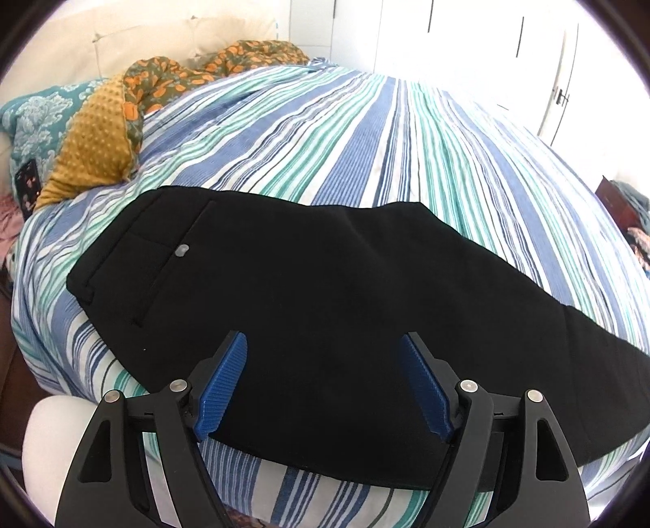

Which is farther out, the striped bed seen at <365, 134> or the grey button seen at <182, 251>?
The striped bed
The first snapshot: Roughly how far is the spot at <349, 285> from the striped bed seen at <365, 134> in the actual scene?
14 inches
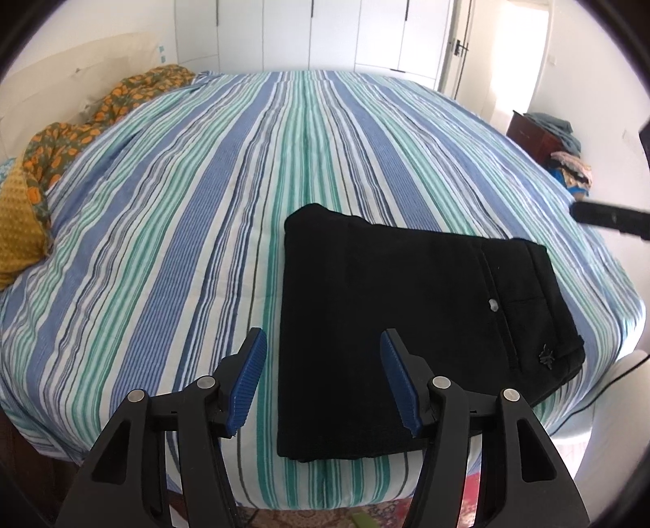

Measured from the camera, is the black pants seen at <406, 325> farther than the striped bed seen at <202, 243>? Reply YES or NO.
NO
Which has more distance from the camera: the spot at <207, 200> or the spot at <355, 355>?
The spot at <207, 200>
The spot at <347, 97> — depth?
30 inches
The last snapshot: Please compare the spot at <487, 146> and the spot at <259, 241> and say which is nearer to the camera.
The spot at <259, 241>
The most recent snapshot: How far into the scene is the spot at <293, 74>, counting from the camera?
43 inches
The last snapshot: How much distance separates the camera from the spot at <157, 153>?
17 inches
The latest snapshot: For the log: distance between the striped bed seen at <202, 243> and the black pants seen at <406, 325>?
10 inches
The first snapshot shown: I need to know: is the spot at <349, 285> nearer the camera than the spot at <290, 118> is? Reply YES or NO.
YES
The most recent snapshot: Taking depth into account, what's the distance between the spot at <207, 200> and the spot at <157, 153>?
10 inches
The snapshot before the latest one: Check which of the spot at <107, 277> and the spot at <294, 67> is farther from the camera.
The spot at <294, 67>
